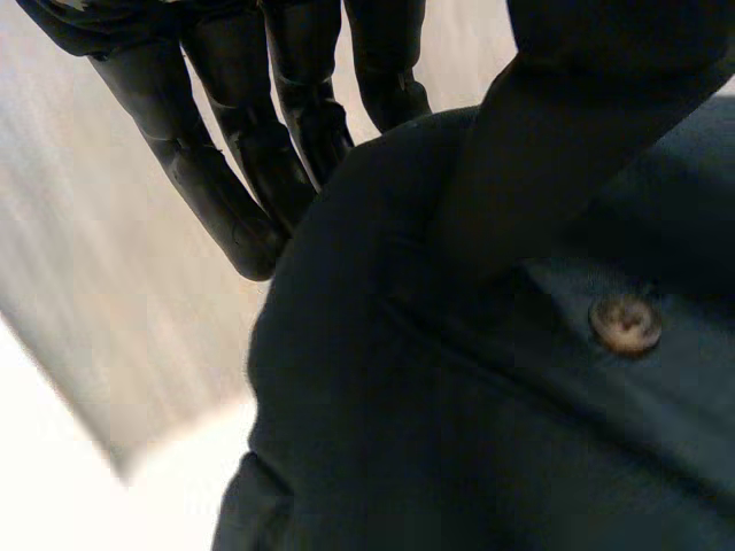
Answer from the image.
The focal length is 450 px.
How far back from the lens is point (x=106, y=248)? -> About 55.7 centimetres
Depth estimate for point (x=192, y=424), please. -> About 63.1 centimetres
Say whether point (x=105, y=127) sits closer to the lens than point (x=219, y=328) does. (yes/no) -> Yes
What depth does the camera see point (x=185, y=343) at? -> About 60.9 centimetres
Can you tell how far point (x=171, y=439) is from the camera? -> About 62.6 centimetres
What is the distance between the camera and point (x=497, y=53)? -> About 63.6 centimetres
